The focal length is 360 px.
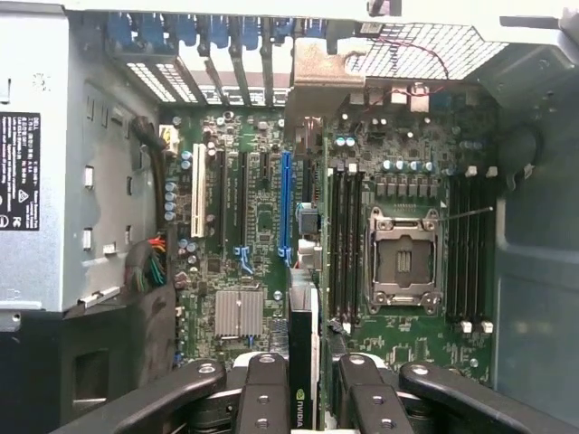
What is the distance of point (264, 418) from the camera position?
0.075 m

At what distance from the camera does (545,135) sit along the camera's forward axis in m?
0.286

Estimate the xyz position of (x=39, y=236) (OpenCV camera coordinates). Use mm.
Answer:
(-136, 8, 192)

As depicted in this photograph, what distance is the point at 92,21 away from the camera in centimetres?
21.3

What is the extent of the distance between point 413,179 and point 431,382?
276 millimetres

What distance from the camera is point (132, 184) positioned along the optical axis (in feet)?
0.936

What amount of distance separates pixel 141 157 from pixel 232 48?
4.88 inches

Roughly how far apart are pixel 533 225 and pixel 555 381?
0.123 m

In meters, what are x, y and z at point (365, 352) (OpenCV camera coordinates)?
(0.074, 0.127, 0.344)

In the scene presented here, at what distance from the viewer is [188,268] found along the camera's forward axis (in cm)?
33.9

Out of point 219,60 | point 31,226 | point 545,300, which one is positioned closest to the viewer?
point 31,226

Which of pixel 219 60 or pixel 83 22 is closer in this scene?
pixel 83 22

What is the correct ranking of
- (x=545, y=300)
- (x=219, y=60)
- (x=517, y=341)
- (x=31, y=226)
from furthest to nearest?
1. (x=517, y=341)
2. (x=545, y=300)
3. (x=219, y=60)
4. (x=31, y=226)

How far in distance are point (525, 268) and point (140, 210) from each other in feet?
1.102

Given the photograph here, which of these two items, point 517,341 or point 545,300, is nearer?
point 545,300

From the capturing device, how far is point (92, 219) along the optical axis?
0.225 metres

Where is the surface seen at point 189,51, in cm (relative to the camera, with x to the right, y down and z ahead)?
(-6.5, -11.1, 23.3)

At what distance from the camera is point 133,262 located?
270 millimetres

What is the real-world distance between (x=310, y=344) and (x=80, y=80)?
198 millimetres

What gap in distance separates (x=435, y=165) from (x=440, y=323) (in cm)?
15.4

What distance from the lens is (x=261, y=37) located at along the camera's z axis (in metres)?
0.230

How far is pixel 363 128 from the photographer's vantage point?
342 millimetres

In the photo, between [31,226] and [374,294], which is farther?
[374,294]
